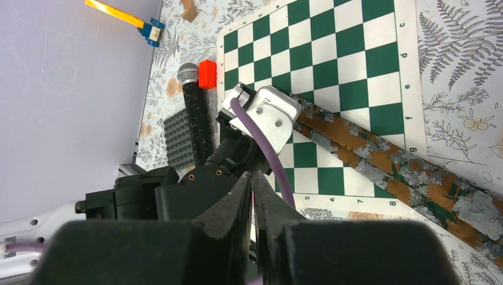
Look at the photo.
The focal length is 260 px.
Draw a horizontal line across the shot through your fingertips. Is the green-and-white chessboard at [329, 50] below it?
no
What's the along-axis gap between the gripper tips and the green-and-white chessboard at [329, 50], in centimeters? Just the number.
25.1
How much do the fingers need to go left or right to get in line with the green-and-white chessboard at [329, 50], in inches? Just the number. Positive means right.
+4.2
